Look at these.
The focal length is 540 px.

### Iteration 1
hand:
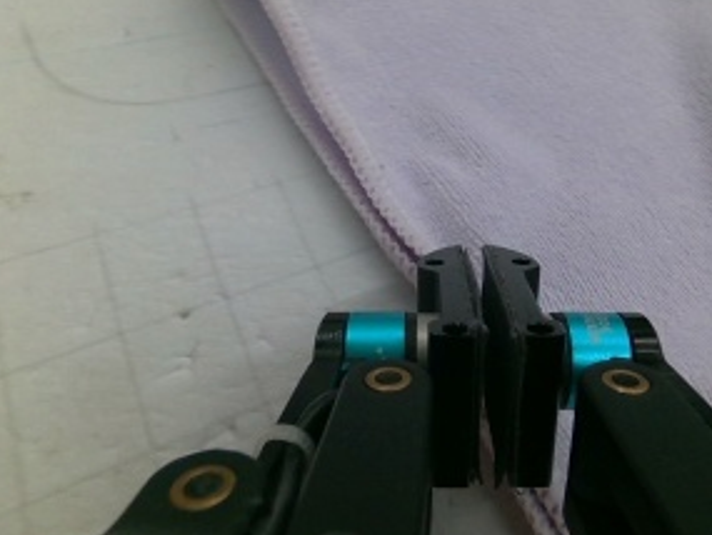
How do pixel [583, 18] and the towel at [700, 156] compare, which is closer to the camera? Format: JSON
{"value": "towel at [700, 156]"}
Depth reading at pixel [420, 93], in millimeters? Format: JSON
{"value_mm": 148}
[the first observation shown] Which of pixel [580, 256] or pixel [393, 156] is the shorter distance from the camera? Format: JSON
{"value": "pixel [580, 256]"}

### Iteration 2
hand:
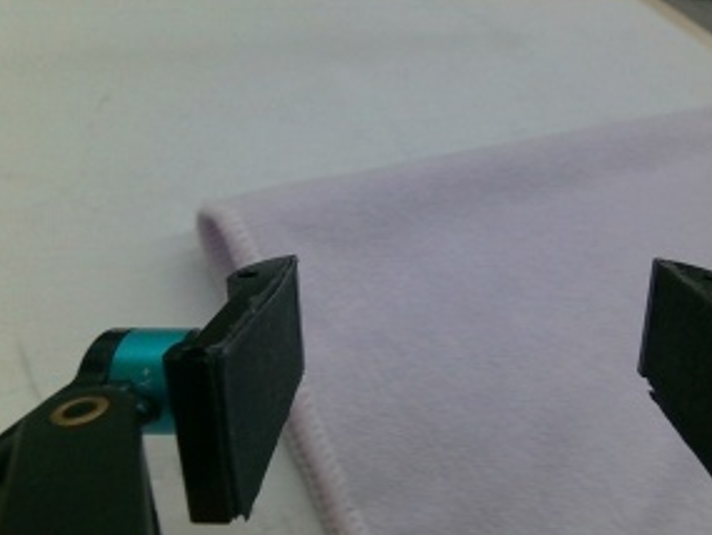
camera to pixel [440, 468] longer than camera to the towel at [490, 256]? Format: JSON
{"value": false}
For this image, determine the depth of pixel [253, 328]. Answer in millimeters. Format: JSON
{"value_mm": 78}
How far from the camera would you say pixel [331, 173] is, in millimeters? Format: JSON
{"value_mm": 214}
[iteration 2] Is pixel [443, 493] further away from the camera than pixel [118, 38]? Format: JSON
{"value": false}

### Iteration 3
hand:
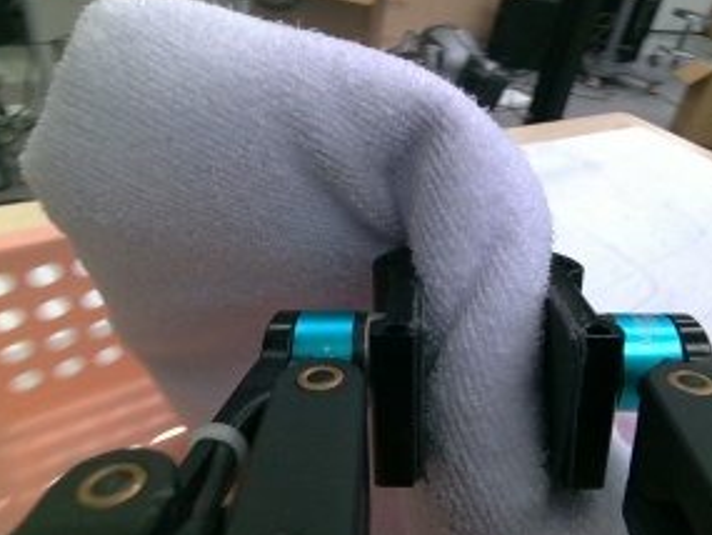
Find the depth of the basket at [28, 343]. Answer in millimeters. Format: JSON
{"value_mm": 229}

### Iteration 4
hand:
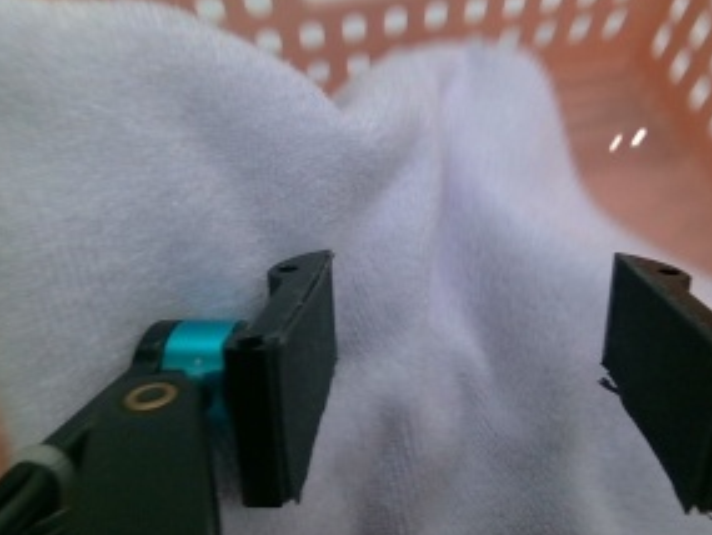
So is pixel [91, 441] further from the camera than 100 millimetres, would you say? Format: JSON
{"value": false}
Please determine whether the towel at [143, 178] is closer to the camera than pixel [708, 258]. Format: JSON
{"value": true}

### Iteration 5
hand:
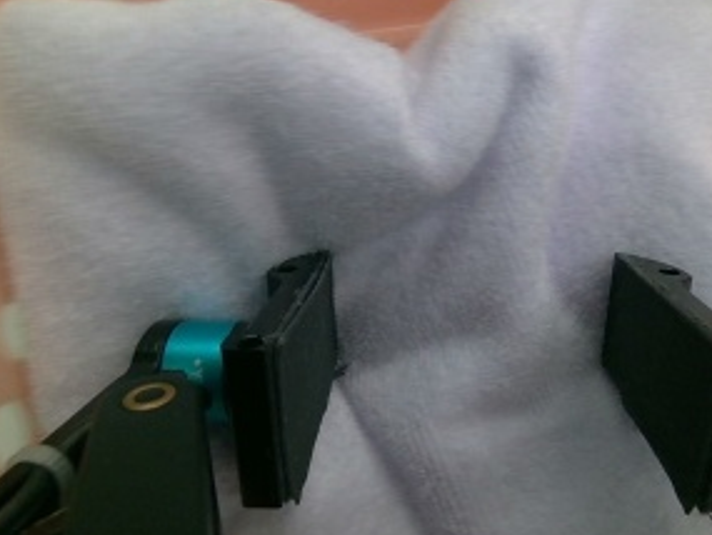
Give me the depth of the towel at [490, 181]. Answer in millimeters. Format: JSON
{"value_mm": 104}
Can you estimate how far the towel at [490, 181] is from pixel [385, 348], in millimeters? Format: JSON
{"value_mm": 40}
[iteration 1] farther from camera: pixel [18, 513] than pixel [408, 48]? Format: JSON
{"value": false}
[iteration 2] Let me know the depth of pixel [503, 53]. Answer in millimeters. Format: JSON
{"value_mm": 314}
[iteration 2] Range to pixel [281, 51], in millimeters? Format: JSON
{"value_mm": 267}
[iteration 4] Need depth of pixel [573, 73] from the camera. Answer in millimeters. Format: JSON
{"value_mm": 257}
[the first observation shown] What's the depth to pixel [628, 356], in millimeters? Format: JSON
{"value_mm": 71}
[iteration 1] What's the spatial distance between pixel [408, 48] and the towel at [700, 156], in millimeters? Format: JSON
{"value_mm": 89}
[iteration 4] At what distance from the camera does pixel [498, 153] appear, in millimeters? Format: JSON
{"value_mm": 200}
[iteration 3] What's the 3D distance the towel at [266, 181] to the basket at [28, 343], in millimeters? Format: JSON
{"value_mm": 183}
